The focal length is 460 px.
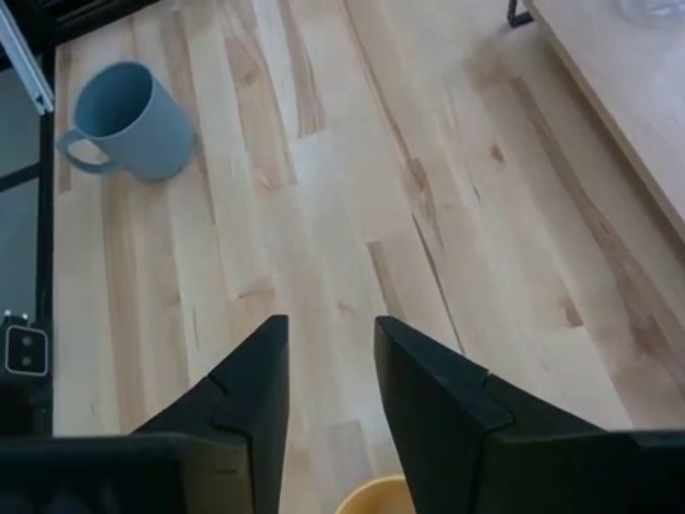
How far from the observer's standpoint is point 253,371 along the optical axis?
0.074 meters

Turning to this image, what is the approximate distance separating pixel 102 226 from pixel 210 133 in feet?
0.492

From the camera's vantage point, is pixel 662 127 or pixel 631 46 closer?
pixel 662 127

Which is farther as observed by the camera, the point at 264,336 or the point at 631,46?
the point at 631,46

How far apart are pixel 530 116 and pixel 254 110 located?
26.3 centimetres

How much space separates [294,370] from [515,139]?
271 mm

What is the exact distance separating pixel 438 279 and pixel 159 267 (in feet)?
0.851

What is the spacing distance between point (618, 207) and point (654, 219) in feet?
0.080

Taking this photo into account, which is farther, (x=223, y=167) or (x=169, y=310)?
(x=223, y=167)

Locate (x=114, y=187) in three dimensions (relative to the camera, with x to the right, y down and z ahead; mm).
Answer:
(-246, -75, 481)

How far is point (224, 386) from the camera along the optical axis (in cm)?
6.8

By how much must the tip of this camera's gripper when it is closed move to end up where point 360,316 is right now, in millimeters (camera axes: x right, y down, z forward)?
(13, 30, 273)

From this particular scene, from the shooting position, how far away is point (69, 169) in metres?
0.503

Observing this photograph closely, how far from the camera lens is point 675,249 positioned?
35.7 centimetres

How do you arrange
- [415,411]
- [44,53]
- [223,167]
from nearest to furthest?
[415,411] < [223,167] < [44,53]

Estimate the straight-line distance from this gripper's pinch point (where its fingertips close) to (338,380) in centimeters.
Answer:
27.0

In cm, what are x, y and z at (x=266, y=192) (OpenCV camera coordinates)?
(-7.4, -6.2, 44.2)

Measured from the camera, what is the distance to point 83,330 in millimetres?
427

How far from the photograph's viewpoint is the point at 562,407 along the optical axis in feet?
1.097

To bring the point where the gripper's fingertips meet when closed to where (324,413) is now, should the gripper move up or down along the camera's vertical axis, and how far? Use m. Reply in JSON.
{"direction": "down", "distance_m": 0.103}

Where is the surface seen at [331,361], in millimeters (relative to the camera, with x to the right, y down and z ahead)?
(-9, 84, 374)

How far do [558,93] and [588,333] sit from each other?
20.9cm

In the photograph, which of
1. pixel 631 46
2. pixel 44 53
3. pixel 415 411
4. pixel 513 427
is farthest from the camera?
pixel 44 53

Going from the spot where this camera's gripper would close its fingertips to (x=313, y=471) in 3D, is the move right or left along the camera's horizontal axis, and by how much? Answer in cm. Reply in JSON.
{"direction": "left", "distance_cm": 2.3}

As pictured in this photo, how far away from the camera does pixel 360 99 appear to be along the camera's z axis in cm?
45.8

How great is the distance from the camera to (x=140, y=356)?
16.00 inches

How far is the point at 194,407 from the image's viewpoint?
0.062m
